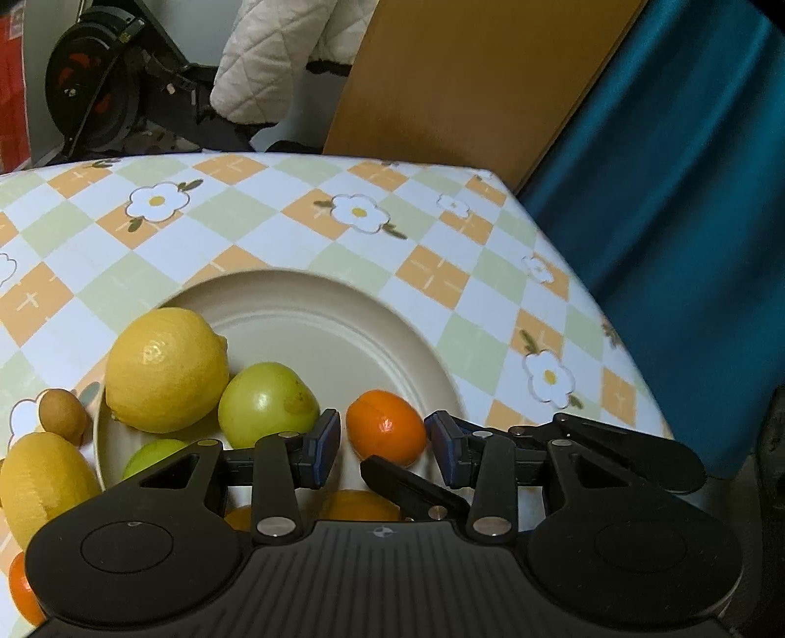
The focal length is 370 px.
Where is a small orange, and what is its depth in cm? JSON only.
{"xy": [382, 424], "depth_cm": 15.5}
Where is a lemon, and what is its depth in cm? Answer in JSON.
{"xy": [167, 366], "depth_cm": 13.4}
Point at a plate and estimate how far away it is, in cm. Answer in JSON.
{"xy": [344, 342], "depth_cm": 22.7}
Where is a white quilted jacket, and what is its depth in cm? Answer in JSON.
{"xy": [274, 38], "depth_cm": 45.0}
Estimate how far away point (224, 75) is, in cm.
50.7
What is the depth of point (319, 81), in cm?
83.7
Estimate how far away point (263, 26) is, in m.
0.433
